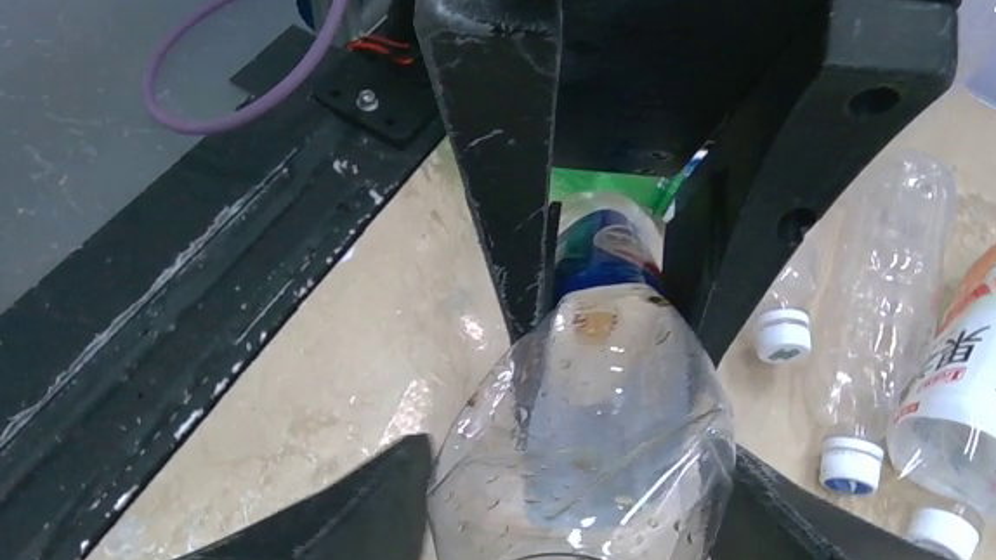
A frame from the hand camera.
To line the white cap at 851,462 up horizontally with the bottle at 580,493 in the image, which way should it not slide, right or left?
A. right
B. left
-> A.
First claim: the white cap at 851,462 is not nearer the camera than the bottle at 580,493. Second claim: the bottle at 580,493 is not nearer the camera than the white cap at 851,462. Which is mistaken, the second claim or the first claim?
A. the first claim
B. the second claim
-> B.
If I poke the left side of the bottle at 580,493, as seen in the image, does it move closer to the white cap at 851,462?
A. yes
B. no
-> A.
If the white cap at 851,462 and the bottle at 580,493 swapped places, would the white cap at 851,462 look bigger to the camera afterward?
A. yes
B. no
-> A.
